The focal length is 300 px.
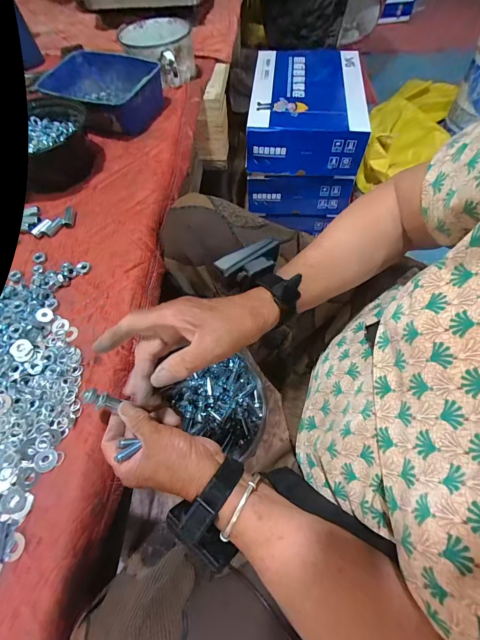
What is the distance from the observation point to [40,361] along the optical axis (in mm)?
359

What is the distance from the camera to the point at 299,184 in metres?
0.838

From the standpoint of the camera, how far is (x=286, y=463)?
1.428 feet

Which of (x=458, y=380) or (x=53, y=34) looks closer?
(x=458, y=380)

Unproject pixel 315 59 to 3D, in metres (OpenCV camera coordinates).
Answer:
(0.214, -0.737, 0.862)

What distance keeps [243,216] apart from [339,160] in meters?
0.496

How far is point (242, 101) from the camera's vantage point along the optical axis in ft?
4.701

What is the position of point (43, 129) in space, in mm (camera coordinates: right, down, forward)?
(-327, -317, 507)

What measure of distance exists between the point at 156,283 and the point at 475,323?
0.365 m

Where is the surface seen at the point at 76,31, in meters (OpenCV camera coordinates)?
(-0.426, -0.756, 0.796)

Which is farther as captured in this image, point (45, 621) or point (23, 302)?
point (23, 302)

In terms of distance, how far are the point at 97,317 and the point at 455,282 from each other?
1.255 ft

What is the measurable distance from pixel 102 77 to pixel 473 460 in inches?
33.04

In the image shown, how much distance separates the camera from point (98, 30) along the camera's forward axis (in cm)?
80.1

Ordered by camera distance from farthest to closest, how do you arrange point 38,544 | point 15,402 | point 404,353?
1. point 15,402
2. point 38,544
3. point 404,353

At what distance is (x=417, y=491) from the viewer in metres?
0.220

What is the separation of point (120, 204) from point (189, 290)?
172 millimetres

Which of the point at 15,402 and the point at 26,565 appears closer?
the point at 26,565

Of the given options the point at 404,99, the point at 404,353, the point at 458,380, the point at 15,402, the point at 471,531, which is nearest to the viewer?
the point at 471,531

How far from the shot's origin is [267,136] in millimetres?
734

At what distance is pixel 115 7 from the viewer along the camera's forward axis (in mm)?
784

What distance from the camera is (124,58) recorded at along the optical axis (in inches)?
22.99

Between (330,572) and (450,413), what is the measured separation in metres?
0.160
